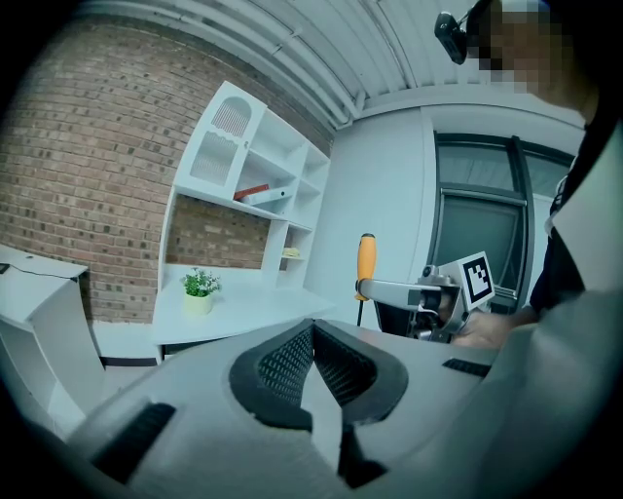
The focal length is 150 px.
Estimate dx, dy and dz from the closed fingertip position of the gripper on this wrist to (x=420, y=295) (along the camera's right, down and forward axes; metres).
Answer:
(0.121, 0.005, 0.037)

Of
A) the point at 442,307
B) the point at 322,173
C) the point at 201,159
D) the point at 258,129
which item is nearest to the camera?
the point at 442,307

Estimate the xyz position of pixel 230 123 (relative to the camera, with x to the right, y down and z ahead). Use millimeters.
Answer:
(-434, -661, 592)

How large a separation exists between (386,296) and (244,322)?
600 millimetres

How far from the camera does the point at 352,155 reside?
142.3cm

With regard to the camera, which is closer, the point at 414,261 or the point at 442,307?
the point at 442,307

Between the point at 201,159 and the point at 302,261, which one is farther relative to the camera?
the point at 302,261

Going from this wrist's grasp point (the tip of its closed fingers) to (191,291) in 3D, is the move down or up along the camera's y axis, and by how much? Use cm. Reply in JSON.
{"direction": "down", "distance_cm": 12.9}

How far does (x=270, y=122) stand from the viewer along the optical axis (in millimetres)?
821

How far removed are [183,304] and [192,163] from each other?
0.640 metres

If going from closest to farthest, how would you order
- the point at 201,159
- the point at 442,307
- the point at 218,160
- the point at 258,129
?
the point at 442,307 → the point at 201,159 → the point at 218,160 → the point at 258,129

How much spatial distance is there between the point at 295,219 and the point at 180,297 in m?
1.002

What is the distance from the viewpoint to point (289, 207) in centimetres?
101.3

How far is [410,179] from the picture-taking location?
3.381 feet

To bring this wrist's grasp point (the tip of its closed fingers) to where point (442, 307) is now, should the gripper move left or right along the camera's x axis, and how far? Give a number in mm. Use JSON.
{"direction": "right", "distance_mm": 154}

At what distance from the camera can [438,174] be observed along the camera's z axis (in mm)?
1123

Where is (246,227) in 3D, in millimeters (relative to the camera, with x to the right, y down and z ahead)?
(-509, -149, 1105)

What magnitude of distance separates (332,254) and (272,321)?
889 mm

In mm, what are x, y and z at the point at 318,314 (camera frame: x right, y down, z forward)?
(47, 420, 861)

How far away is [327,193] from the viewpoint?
1543 mm

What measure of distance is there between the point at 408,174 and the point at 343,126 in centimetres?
95.3

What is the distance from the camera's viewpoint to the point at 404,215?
1.039 meters

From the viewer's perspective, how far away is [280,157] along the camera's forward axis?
1.112m

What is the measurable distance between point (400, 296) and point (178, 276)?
1052mm

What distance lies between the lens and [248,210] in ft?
2.892

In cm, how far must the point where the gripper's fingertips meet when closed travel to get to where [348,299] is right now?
121.7

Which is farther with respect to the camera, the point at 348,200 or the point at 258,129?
the point at 348,200
